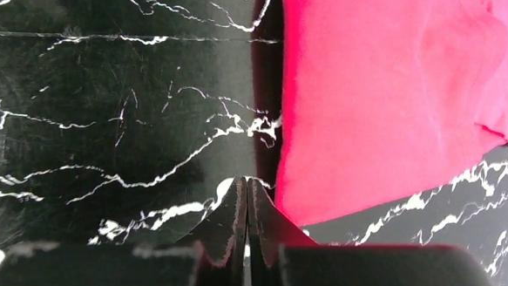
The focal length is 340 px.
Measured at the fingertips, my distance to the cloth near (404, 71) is 5.0 inches.
